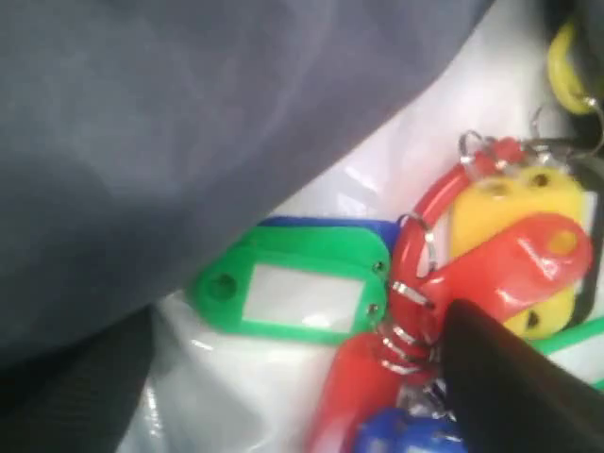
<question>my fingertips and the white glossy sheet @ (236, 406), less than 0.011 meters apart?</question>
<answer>no</answer>
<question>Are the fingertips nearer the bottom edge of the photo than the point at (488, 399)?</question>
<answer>no</answer>
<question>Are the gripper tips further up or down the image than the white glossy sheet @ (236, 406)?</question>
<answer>up</answer>
